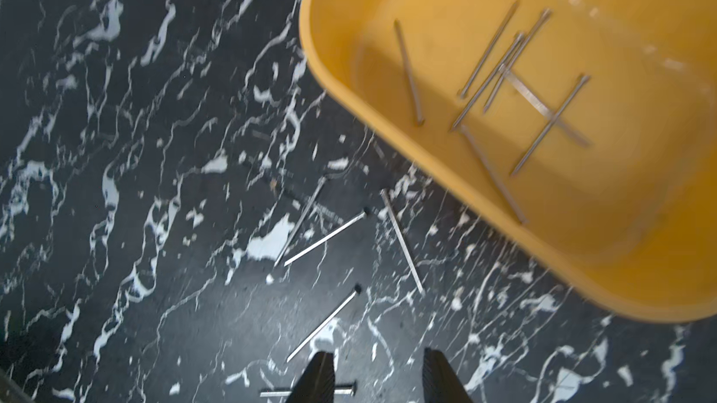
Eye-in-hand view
Input: How far does the TCP still need to travel forward to reach the level of the box located at (x=651, y=291) in millimeters? A rough figure will do. Format: JSON
Output: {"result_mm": 43}
Input: Measure the sideways offset of the box located at (x=651, y=291) from the jaws. (in millimeters) A rough figure will do. Format: JSON Positive means right.
Output: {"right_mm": 127}
